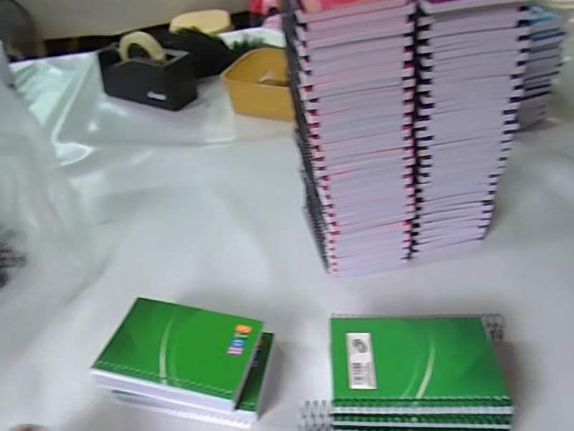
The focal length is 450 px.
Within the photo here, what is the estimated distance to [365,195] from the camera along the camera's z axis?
444mm

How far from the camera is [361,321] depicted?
390 mm

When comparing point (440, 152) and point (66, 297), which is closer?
point (440, 152)

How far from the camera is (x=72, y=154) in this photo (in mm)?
784

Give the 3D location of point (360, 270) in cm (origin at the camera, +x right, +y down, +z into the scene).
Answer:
(8.2, 6.2, 50.6)

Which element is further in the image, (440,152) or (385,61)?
(440,152)

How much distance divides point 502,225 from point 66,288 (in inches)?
20.49

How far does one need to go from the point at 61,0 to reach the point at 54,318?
1.958 meters

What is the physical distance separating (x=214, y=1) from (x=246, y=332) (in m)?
2.109

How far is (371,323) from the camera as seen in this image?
0.387m

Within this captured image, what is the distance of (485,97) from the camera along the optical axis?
404 millimetres

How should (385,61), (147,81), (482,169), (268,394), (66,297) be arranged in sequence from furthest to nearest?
1. (147,81)
2. (66,297)
3. (482,169)
4. (268,394)
5. (385,61)

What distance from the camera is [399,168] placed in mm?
431

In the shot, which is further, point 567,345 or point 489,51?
point 567,345

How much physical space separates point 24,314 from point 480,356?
0.457m

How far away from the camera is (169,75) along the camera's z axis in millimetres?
836

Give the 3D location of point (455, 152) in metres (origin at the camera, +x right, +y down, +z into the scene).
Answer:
(0.165, -0.061, 0.443)

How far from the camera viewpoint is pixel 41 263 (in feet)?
1.772

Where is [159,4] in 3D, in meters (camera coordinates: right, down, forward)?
(-0.595, -0.982, 2.102)

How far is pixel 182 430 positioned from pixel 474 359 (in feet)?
0.817

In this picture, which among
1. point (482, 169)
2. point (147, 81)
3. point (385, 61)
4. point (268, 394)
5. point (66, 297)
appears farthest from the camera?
point (147, 81)

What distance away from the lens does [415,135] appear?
42.1 centimetres

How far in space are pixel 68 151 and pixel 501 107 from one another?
0.692 m
